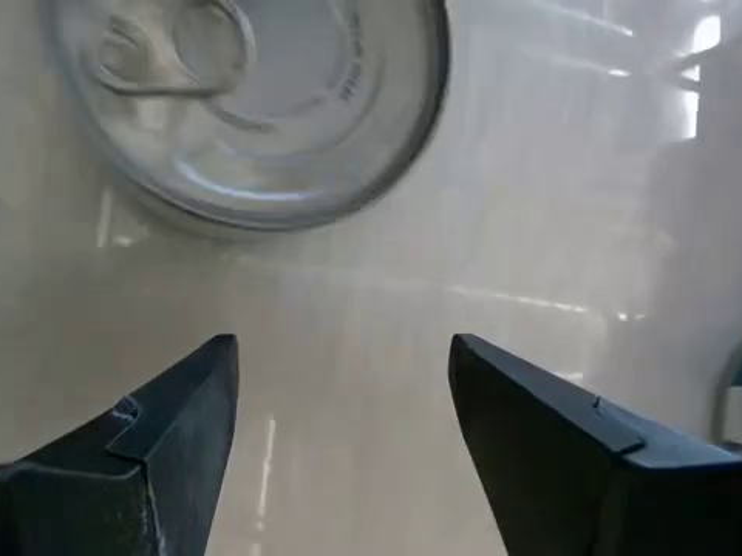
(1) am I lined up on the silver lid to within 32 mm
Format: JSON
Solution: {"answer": false}
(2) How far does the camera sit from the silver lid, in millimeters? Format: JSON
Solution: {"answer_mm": 122}
